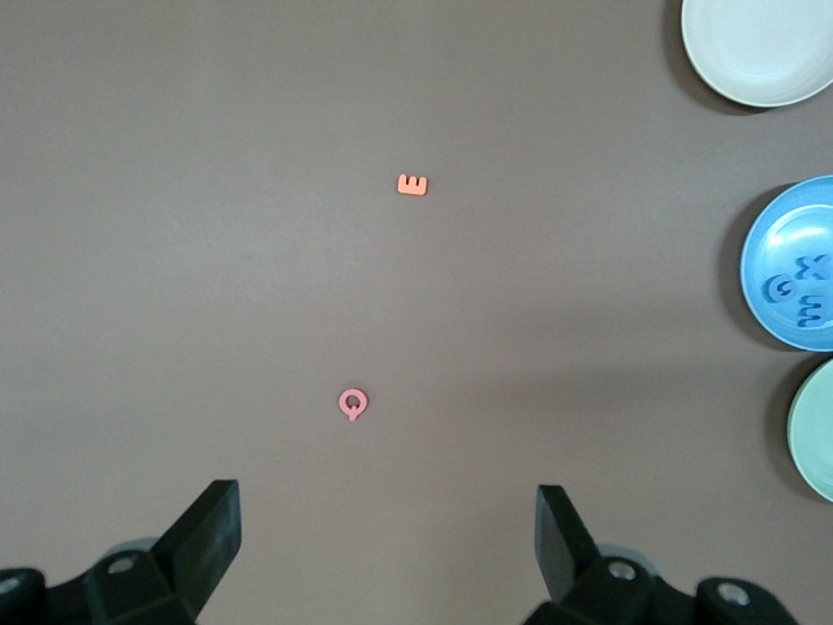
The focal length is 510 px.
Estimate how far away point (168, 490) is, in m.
0.629
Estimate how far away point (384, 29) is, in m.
0.571
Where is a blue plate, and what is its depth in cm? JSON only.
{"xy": [788, 250], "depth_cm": 58.1}
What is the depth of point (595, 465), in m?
0.615
